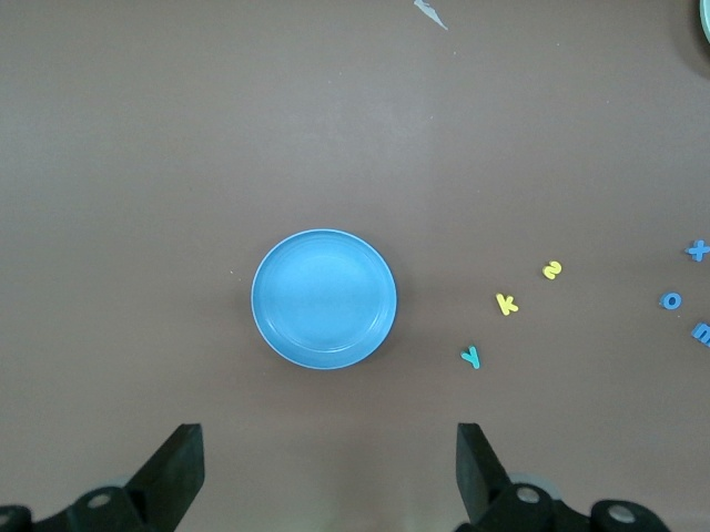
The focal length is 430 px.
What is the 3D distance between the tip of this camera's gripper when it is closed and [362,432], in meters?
0.519

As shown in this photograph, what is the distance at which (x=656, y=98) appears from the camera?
1.868ft

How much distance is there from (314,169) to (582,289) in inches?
16.39

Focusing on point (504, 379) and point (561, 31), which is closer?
point (561, 31)

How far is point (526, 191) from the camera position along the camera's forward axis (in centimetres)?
58.8

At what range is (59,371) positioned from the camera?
630 mm

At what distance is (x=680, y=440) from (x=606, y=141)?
1.546ft

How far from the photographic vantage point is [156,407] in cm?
64.0

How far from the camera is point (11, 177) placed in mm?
581

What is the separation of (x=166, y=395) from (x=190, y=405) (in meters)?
0.037

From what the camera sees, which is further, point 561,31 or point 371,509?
point 371,509

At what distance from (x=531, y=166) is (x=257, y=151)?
0.372m

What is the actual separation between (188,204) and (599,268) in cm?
58.4

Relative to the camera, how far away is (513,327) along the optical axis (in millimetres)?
622

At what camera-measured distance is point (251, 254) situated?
60.2 cm

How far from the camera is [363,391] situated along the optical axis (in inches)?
25.11

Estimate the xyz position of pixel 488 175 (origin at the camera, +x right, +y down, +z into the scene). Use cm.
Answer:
(17.7, -13.0, 58.5)

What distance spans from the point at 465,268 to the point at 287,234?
25.3 cm

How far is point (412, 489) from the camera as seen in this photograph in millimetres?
667

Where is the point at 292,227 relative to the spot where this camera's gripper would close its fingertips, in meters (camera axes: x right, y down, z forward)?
(-0.081, -0.122, 0.431)

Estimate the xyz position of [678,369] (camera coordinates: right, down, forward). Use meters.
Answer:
(0.477, 0.147, 0.635)

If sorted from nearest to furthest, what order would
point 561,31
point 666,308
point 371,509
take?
point 561,31 → point 666,308 → point 371,509

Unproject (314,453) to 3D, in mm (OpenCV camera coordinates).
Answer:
(-67, 280, 655)

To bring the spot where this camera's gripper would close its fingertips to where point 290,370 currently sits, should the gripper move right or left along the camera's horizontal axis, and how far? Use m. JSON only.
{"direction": "left", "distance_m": 0.090}

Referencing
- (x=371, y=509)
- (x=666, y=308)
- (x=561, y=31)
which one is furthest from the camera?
(x=371, y=509)

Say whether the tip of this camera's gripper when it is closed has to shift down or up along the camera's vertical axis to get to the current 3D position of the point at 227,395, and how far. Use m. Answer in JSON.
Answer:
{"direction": "down", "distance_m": 0.123}

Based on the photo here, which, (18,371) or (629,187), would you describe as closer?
(629,187)
